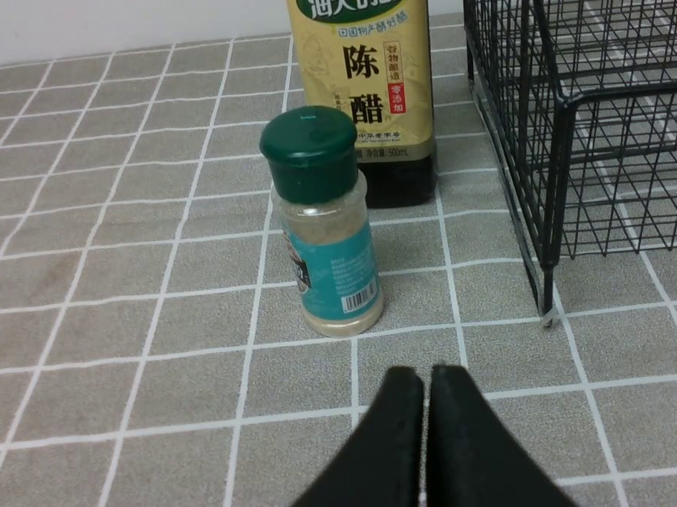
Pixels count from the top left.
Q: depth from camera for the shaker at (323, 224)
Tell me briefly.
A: Close to 25.6 centimeters.
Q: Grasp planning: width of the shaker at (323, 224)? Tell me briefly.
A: It measures about 3.4 centimeters.
